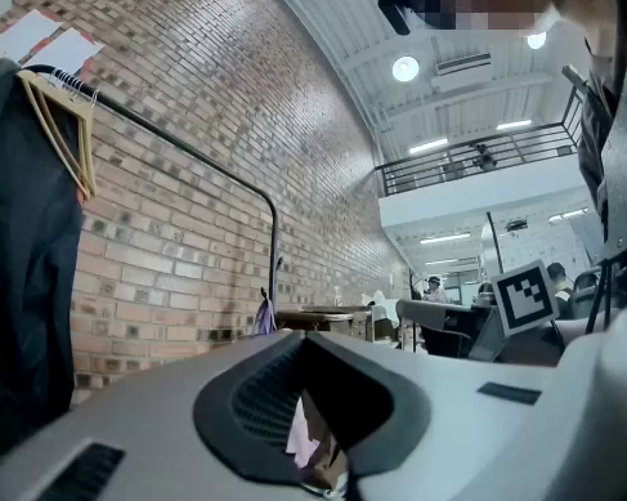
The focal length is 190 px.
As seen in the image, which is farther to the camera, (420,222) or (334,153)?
(420,222)

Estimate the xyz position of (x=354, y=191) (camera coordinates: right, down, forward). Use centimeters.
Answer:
(58.8, -83.7, 264.3)

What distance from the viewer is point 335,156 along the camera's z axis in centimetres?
219.0

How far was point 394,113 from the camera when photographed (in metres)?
4.512

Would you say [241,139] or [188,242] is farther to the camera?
[241,139]

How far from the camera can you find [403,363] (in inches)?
2.84

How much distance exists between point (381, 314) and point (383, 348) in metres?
1.158

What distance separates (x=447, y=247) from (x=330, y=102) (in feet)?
15.927

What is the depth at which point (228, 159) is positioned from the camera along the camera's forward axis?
0.897 meters

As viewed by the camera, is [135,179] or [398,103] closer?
[135,179]

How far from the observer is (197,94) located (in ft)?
2.372

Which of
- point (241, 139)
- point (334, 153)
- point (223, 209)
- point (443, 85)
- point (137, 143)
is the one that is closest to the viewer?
point (137, 143)

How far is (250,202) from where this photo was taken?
1.007 m

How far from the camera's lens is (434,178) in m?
3.874

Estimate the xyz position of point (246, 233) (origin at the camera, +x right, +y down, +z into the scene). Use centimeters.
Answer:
(-34.5, -8.4, 96.4)

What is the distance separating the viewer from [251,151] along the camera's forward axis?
1.042 m

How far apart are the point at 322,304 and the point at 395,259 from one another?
13.283 ft

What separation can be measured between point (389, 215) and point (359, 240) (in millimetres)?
1871

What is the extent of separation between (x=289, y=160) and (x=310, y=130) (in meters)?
0.657

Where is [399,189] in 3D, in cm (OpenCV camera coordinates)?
(204.3, -140.5, 423.4)

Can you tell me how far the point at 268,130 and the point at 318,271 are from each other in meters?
1.118

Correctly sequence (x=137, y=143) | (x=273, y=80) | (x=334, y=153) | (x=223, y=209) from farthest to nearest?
(x=334, y=153)
(x=273, y=80)
(x=223, y=209)
(x=137, y=143)

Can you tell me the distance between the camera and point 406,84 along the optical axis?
12.272 feet
